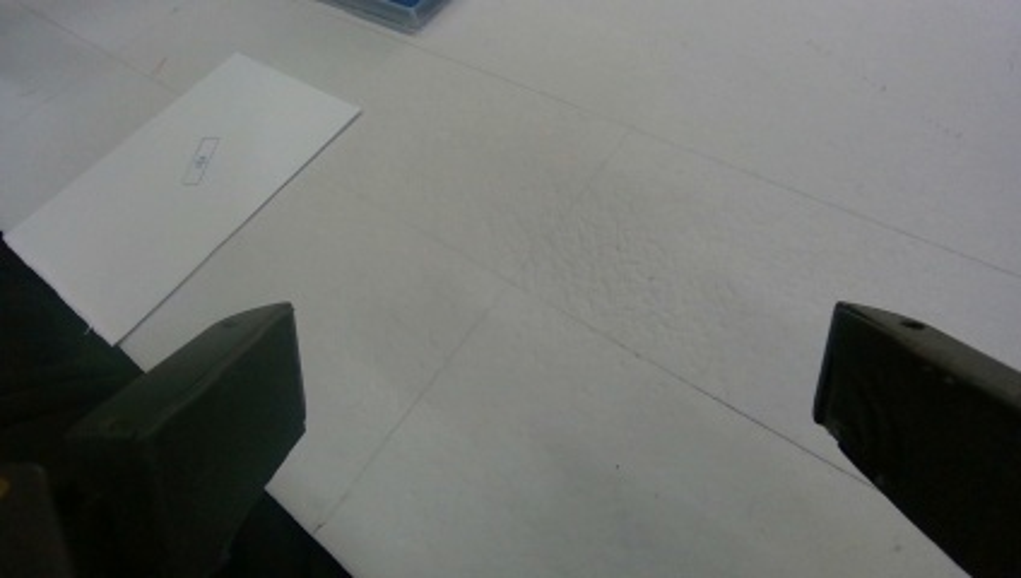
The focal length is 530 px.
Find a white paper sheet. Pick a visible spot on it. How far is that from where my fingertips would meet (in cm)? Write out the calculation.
Where the fingertips would meet: at (551, 319), depth: about 11.2 cm
White paper sheet: at (114, 242), depth: about 23.8 cm
Forward = object depth - fingertip depth = 23.8 - 11.2 = 12.6 cm
Right of the fingertips: about -19.0 cm
Down from the fingertips: about -2.8 cm
Straight-line distance = sqrt(forward^2 + right^2 + down^2) = sqrt(12.6^2 + (-19.0)^2 + (-2.8)^2) = 23.0 cm
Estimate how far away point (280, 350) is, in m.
0.09
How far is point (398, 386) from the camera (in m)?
0.19
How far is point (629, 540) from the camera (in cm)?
15.4
